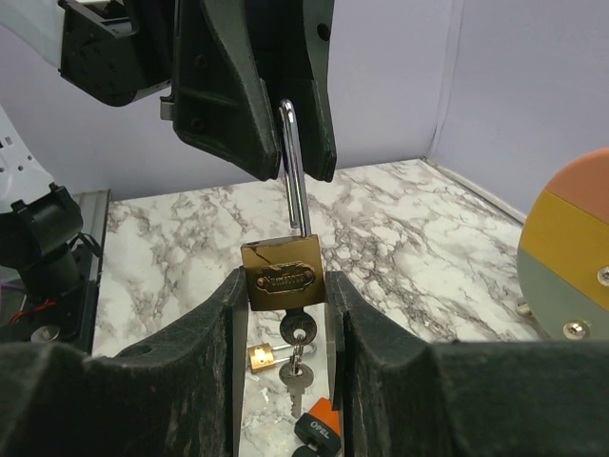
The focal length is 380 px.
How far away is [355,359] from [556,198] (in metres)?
0.426

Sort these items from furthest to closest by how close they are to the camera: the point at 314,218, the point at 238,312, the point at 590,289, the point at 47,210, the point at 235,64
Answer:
the point at 314,218
the point at 47,210
the point at 590,289
the point at 235,64
the point at 238,312

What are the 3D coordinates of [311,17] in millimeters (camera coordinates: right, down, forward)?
(3, -102, 179)

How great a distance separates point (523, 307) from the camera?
490 millimetres

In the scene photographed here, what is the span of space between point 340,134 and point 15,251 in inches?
25.25

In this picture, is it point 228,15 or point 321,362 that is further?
point 321,362

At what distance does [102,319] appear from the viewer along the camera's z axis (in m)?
0.472

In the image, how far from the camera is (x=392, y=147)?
91.7cm

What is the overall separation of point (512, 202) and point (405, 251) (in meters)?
0.297

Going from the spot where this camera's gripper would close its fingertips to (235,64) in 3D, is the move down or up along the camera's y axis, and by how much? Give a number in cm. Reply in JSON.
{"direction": "up", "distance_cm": 8.6}

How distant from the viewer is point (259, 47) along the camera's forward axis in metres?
0.194

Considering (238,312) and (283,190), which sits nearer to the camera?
(238,312)

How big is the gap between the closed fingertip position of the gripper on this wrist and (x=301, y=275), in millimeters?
10

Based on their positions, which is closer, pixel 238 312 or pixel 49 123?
pixel 238 312

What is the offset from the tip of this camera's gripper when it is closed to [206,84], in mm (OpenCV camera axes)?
(-41, -88, 30)

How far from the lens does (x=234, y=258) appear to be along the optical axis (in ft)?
1.909

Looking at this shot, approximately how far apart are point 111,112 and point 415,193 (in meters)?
0.604

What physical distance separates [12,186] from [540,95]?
78.5 cm

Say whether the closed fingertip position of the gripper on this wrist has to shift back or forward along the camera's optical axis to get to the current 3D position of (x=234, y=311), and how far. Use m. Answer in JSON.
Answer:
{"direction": "back", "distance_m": 0.039}

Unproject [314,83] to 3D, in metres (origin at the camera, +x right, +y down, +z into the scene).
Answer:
(0.004, -0.066, 0.169)

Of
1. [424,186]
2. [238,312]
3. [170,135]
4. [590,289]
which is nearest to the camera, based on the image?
[238,312]

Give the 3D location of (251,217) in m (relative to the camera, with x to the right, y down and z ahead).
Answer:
(-0.099, -0.023, 0.681)

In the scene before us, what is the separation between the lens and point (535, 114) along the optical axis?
660 millimetres

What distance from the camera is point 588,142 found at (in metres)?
0.582

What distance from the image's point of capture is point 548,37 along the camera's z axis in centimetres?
61.4

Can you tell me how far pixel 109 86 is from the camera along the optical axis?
0.276 meters

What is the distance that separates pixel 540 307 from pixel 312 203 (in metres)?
0.419
